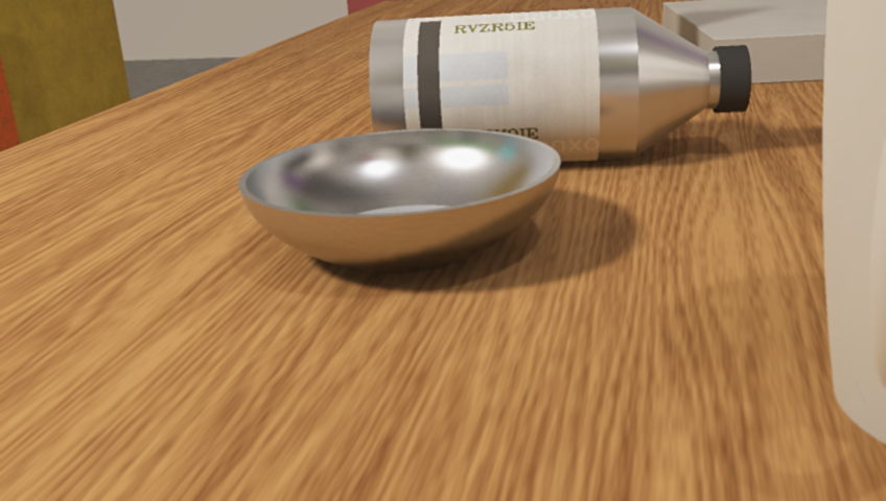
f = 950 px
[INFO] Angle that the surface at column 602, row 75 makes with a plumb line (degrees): 19°
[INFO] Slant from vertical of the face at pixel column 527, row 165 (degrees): 29°
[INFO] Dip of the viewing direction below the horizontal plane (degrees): 20°
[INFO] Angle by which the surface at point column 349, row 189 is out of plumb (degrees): 49°
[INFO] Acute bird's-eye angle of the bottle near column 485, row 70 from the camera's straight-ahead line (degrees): 84°
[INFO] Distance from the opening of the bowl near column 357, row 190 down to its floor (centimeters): 2.5cm
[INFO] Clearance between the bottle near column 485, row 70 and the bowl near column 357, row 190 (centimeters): 2.5cm
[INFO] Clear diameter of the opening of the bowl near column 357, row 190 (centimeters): 10.9cm
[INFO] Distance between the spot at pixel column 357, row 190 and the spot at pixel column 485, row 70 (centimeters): 8.0cm
